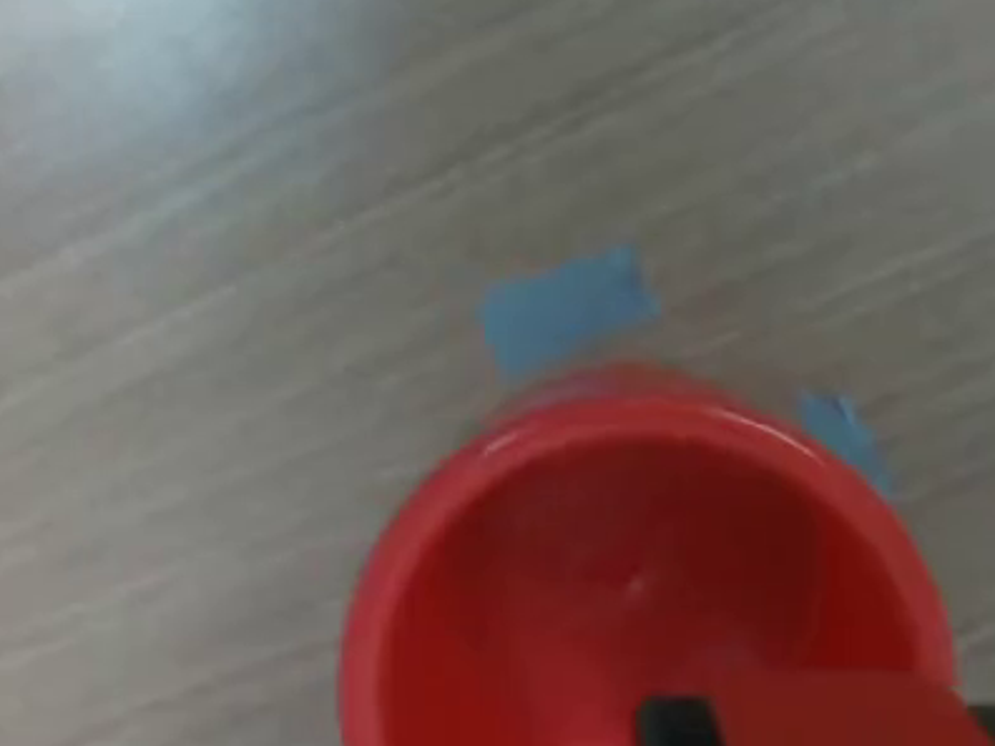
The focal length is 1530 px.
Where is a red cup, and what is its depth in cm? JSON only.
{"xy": [639, 538], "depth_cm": 30.5}
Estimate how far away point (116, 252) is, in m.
0.307
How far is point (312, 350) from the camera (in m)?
0.309
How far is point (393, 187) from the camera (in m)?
0.304
